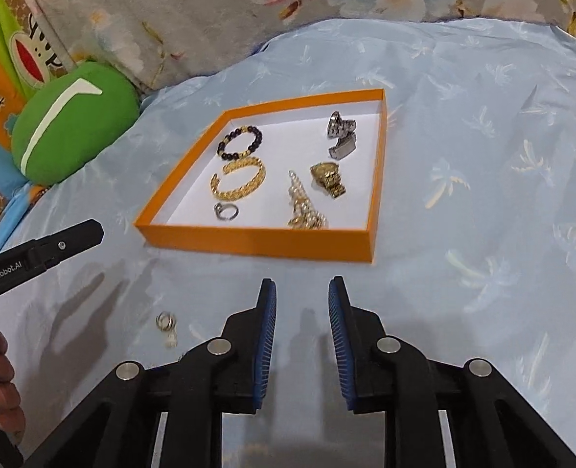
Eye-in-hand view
Along the viewing direction, how far away is the orange box at [251, 243], in inches? Roughly is fine. Leave out the unit. -> 8
How far away from the viewer does the spot at pixel [436, 213] sit, in inches? Roughly is fine. Leave out the unit. -> 8
Need depth of the spot at pixel [379, 102] from the camera. [inches] Roughly is fine. Leave out the unit. -> 12
